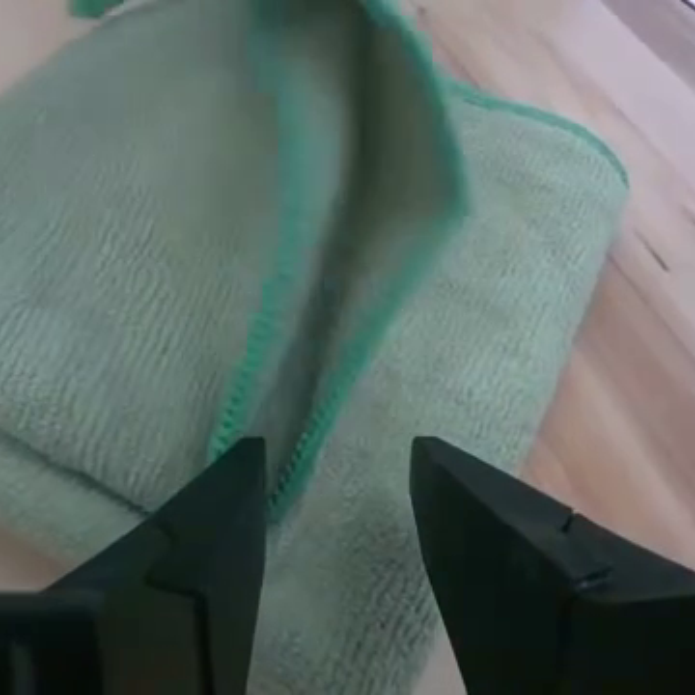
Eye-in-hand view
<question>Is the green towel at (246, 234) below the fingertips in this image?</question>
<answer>no</answer>
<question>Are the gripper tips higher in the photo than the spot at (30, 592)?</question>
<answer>yes</answer>
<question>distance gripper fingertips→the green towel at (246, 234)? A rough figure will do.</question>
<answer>2 in</answer>
